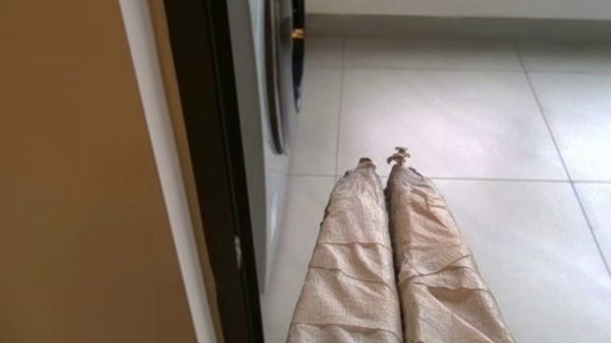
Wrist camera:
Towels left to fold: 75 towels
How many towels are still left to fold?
There are 75 towels left to fold.
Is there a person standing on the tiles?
No
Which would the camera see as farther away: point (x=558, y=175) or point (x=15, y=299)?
Point (x=558, y=175).
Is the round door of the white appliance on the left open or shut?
Open
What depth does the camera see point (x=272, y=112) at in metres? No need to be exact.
~1.0 meters.
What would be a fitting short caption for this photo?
Wrapped gripper entering a tiled laundry area
